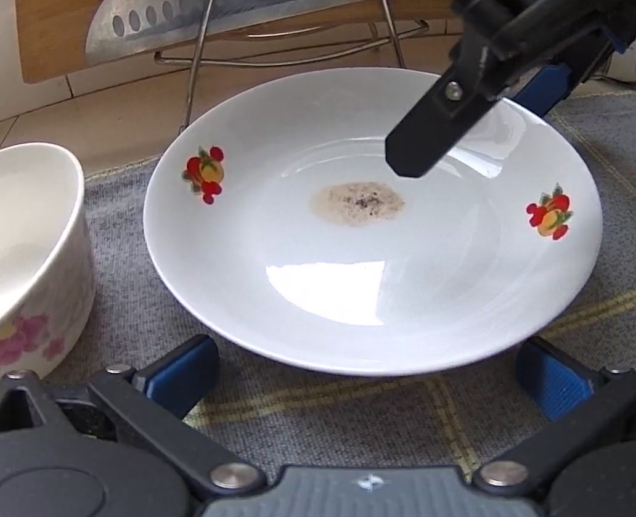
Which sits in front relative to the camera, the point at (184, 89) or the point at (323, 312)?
Should be the point at (323, 312).
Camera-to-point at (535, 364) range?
About 11.7cm.
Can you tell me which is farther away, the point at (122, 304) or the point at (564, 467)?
Farther: the point at (122, 304)
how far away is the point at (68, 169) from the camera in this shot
Around 15.5cm.
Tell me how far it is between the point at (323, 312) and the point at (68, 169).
Best guess: 11.1cm.
